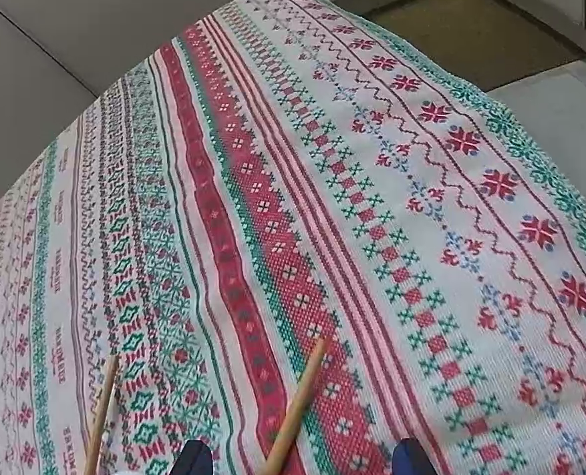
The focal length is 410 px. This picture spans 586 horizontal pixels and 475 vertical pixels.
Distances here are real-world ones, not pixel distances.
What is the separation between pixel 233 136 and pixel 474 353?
182 millimetres

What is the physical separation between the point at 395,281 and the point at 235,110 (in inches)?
6.39

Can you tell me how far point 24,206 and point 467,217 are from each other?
39.9 centimetres

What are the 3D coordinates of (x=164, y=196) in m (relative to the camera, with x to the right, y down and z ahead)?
(-0.078, -0.028, 0.246)

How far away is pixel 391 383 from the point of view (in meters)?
0.132

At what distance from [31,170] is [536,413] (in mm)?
491

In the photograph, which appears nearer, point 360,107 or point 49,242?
point 360,107

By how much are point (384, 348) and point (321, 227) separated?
64mm

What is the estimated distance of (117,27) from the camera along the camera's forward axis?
66.9 cm

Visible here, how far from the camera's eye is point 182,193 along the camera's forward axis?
23.9cm

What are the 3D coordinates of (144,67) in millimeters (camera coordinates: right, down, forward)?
(-141, -174, 361)

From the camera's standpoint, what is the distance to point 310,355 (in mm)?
154

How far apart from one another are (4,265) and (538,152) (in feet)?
1.380

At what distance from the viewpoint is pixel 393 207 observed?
17.2 cm

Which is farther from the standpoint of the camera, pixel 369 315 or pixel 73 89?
pixel 73 89

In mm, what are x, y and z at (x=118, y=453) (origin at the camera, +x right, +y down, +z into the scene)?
(-88, 101, 169)

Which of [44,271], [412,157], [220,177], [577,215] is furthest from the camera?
[44,271]

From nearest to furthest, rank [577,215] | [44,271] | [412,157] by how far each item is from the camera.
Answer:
[577,215] < [412,157] < [44,271]

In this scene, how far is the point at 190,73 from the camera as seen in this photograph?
1.031ft

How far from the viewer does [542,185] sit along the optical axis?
0.491ft

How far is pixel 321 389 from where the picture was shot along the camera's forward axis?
14.3 cm

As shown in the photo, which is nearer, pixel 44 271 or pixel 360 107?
pixel 360 107

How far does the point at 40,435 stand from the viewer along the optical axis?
0.202 m
